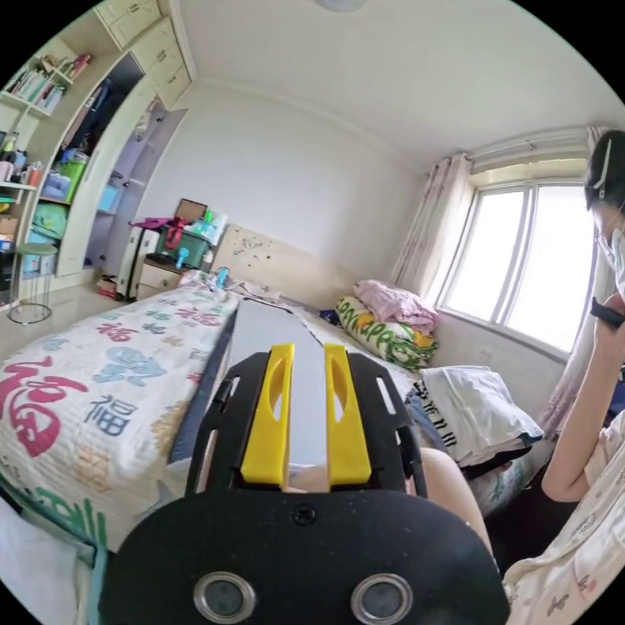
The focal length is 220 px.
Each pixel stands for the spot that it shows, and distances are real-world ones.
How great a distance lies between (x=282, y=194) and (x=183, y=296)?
2.347 meters

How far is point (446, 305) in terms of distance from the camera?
2.719 meters

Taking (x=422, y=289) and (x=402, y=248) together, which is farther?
(x=402, y=248)

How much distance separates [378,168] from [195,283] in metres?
3.417

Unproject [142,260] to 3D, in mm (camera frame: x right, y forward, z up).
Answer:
(-2118, 2279, 714)

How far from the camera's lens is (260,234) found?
10.172 ft

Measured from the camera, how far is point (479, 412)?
0.650 meters

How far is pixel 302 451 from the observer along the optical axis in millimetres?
469

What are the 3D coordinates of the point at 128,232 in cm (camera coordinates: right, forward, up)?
(-279.9, 262.7, 132.3)

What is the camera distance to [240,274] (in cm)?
305.8

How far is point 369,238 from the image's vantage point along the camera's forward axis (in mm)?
3508

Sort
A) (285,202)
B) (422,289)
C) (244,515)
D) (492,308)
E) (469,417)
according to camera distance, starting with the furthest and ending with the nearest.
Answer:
(285,202)
(422,289)
(492,308)
(469,417)
(244,515)

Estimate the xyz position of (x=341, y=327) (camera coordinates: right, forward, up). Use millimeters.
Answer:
(389, 2965, -192)

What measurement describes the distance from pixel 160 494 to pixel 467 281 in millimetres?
3317

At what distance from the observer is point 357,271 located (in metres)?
3.551

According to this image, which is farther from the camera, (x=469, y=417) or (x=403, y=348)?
(x=403, y=348)

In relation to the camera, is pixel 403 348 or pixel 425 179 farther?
pixel 425 179

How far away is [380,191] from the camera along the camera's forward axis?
3.407 m

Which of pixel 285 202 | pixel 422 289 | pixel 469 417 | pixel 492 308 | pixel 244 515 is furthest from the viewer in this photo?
pixel 285 202

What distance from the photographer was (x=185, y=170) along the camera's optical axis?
2.688 metres

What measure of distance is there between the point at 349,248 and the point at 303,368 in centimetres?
284.4

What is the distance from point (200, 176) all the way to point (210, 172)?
5.99 inches

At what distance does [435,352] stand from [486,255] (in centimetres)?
146.9
